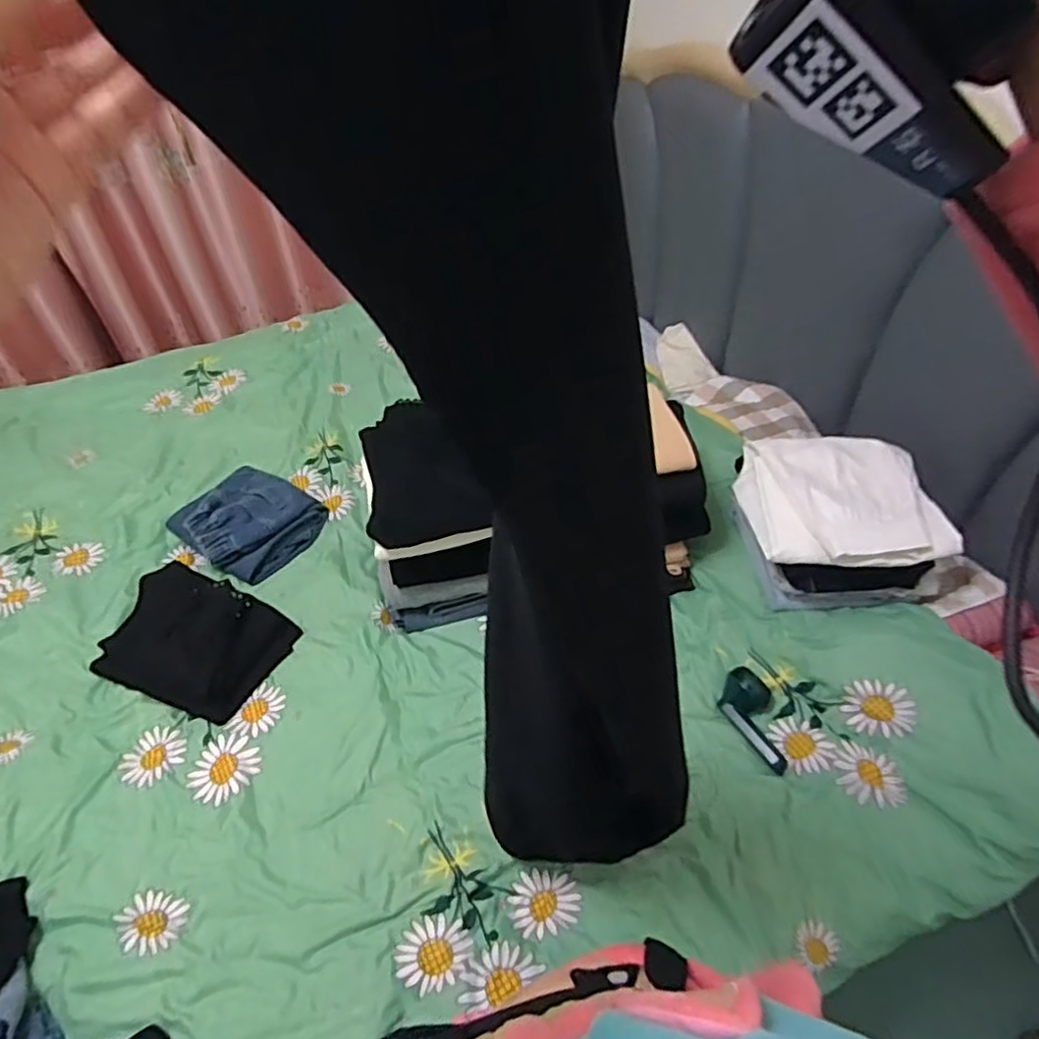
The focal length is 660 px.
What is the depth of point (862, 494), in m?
1.096
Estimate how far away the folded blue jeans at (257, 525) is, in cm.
131.0
